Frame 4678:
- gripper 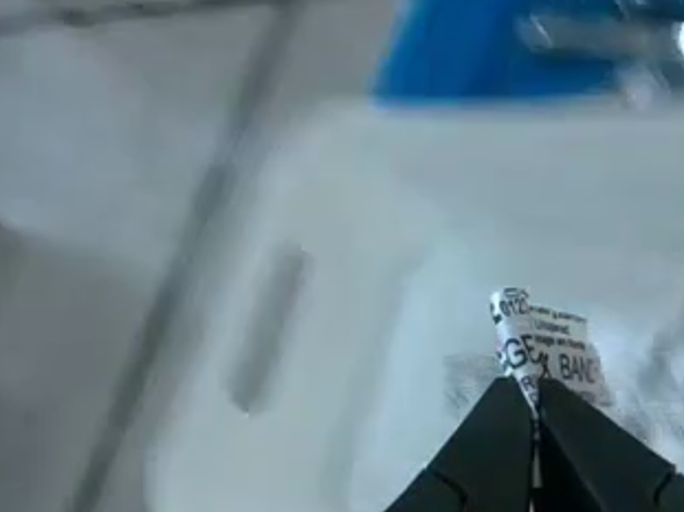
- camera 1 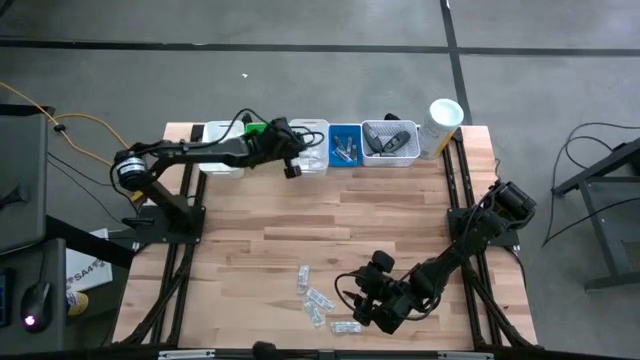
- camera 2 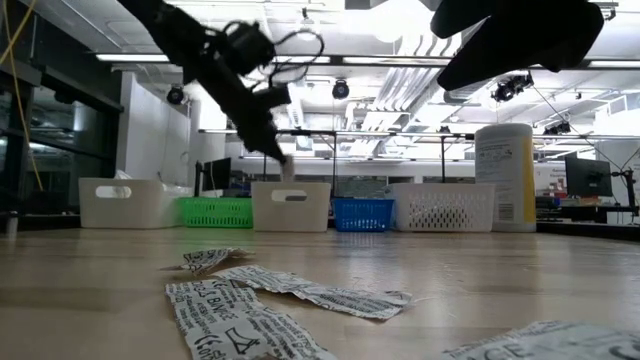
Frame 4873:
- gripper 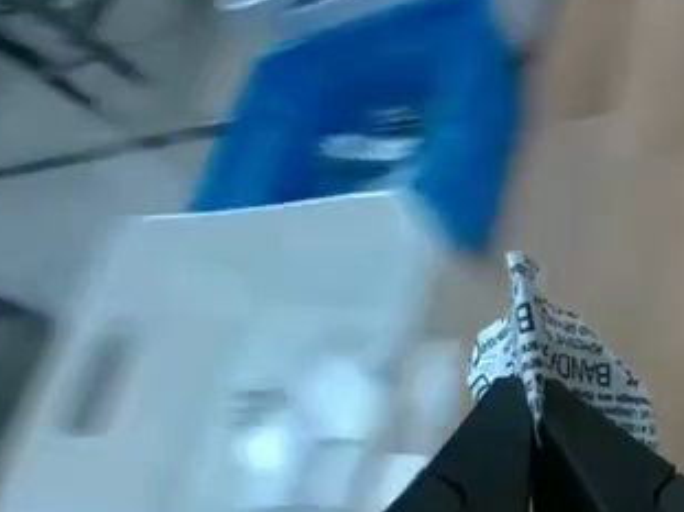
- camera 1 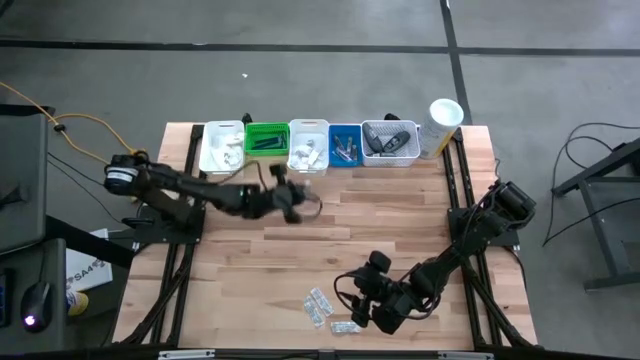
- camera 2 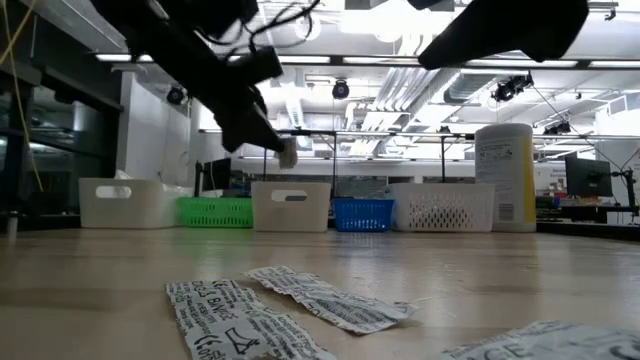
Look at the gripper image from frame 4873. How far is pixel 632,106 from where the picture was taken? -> 276 mm
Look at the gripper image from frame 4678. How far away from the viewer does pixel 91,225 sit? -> 2173 mm
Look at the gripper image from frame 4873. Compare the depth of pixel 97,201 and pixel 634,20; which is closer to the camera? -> pixel 634,20
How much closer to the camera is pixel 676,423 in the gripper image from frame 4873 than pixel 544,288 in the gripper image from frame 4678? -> 42 mm
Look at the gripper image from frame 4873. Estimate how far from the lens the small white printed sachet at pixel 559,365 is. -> 106 mm
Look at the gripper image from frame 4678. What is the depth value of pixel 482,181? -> 225 mm
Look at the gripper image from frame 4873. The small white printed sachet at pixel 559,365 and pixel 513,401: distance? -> 17 mm
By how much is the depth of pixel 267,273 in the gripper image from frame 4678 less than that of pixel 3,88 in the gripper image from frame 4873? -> 3305 mm
